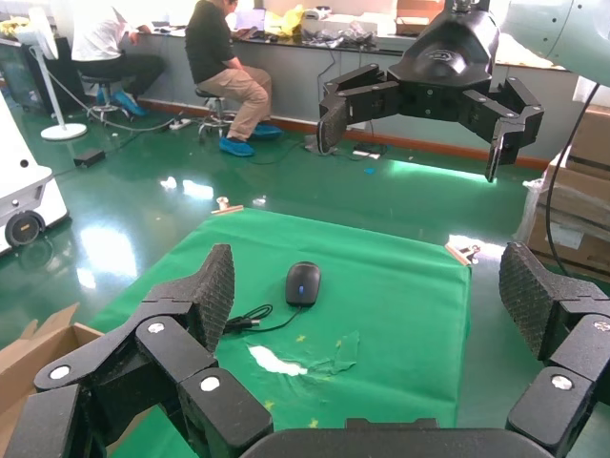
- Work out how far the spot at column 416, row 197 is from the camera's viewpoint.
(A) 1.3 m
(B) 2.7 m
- B
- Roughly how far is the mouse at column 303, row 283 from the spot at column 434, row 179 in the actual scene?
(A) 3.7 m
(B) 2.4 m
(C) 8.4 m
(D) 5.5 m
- B
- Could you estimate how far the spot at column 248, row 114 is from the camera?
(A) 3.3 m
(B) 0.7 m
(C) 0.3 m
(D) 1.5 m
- A
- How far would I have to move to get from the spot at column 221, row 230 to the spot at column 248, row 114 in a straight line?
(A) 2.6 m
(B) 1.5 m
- A
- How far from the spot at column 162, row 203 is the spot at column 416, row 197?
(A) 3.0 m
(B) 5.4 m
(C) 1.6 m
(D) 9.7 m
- C
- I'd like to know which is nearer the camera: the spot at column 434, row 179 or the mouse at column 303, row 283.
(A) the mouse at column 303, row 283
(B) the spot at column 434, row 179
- A
